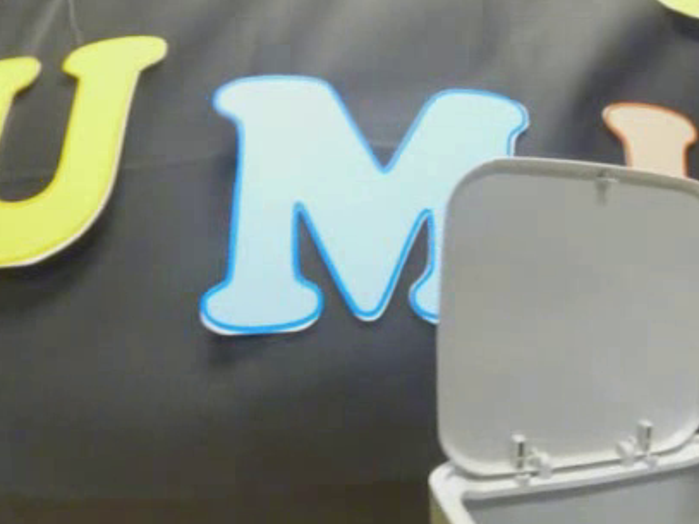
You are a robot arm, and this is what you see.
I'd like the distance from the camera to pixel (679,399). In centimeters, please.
32.5 centimeters
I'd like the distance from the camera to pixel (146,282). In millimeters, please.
589 millimeters
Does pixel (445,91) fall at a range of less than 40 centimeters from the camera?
no
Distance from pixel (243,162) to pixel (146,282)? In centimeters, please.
18.3 centimeters
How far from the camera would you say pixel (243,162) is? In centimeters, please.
61.5 centimeters
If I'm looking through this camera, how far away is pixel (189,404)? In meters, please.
0.574 meters
